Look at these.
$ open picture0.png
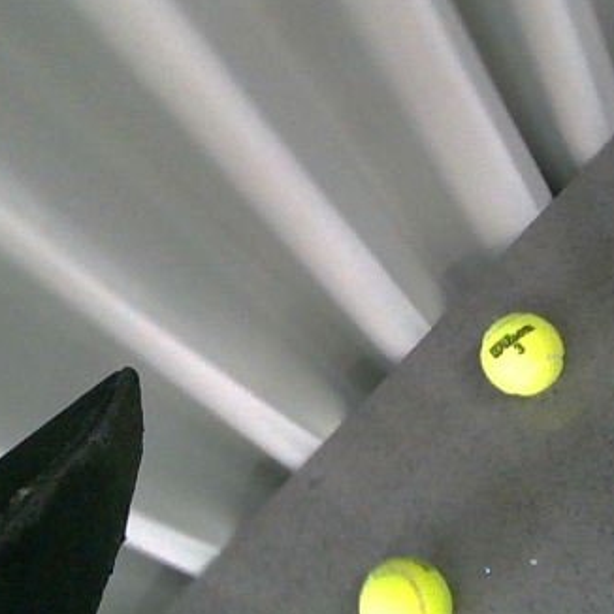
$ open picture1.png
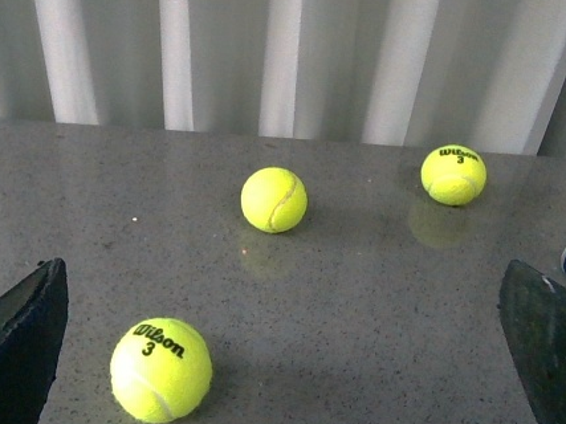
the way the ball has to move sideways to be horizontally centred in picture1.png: right.
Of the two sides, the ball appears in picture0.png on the right.
